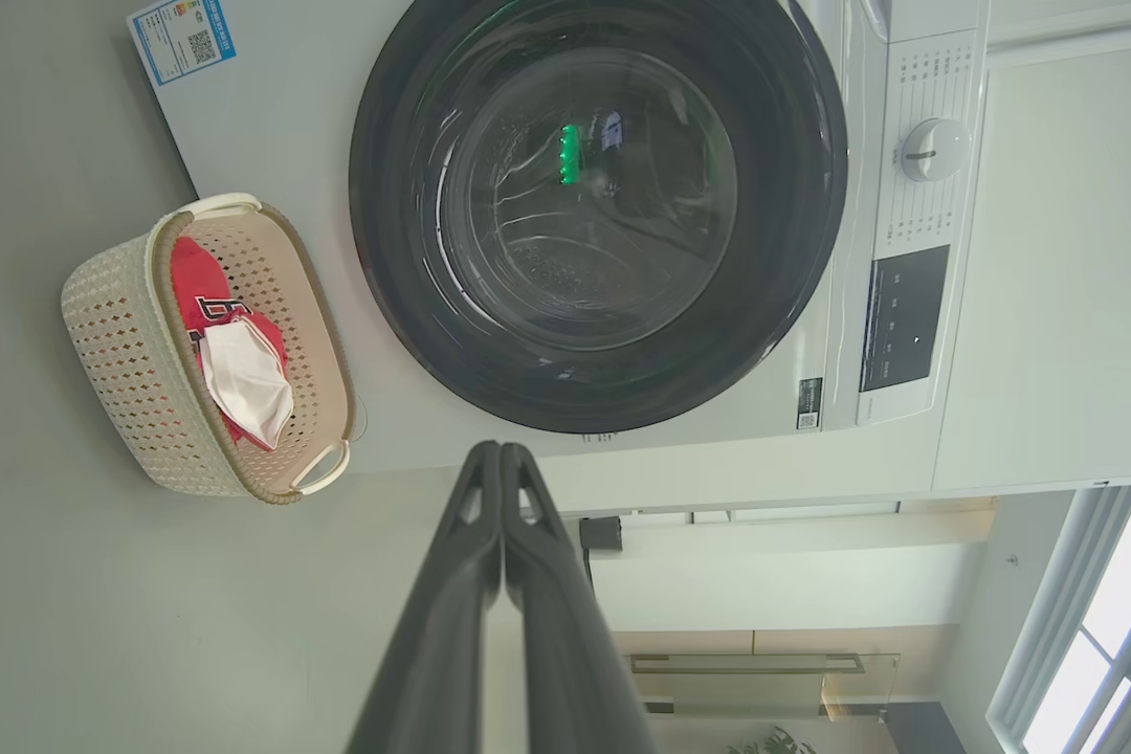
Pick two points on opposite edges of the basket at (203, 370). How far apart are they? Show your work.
Real span ≈ 23.6 cm
Edges: (109, 415), (325, 313)
Span in the image = √((325 - 109)² + (415 - 313)²) = 239 px
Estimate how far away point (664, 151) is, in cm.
50.0
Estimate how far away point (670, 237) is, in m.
0.525
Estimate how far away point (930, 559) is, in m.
2.898
